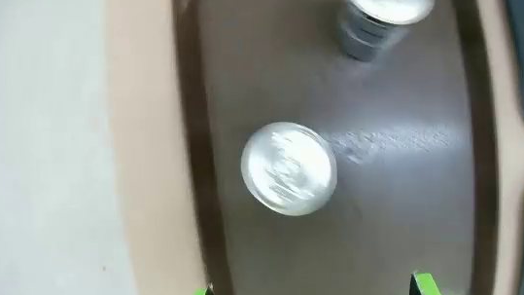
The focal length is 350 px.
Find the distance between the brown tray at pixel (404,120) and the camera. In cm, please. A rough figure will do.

approx. 31 centimetres

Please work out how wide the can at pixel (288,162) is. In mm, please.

approx. 56 millimetres

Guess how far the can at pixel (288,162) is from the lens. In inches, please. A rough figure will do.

approx. 8 inches

